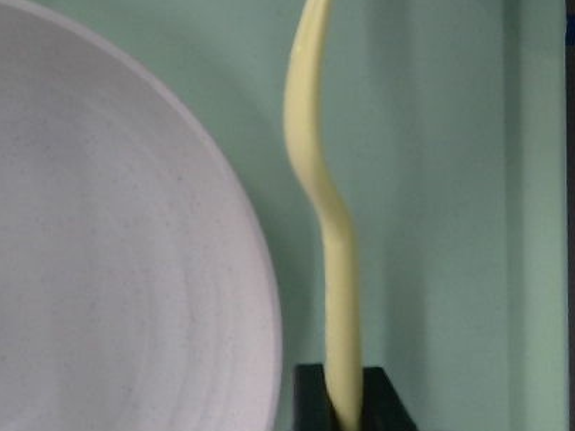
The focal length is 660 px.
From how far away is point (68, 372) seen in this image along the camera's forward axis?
199 mm

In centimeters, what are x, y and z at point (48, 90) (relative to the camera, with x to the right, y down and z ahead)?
(-6.7, -3.5, 18.3)

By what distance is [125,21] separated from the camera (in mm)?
190

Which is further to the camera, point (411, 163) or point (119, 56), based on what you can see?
point (411, 163)

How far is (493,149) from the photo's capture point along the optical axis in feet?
0.67

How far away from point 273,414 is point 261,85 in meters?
0.10

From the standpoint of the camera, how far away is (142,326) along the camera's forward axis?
199 mm

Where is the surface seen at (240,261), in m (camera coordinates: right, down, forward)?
(-0.013, 0.013, 0.189)

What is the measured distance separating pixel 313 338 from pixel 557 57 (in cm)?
11.4

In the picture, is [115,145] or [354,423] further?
[115,145]

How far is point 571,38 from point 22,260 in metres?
0.18

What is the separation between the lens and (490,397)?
0.700ft

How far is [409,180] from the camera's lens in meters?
0.20

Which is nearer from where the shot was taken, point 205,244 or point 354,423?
point 354,423

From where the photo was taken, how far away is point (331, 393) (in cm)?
14.8

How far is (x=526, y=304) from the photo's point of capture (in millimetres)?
208

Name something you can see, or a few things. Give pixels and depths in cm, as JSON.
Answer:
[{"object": "plate", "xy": [94, 255], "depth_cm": 19.6}, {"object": "fork", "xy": [322, 185], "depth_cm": 15.5}]

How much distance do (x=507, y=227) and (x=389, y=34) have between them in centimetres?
7.0
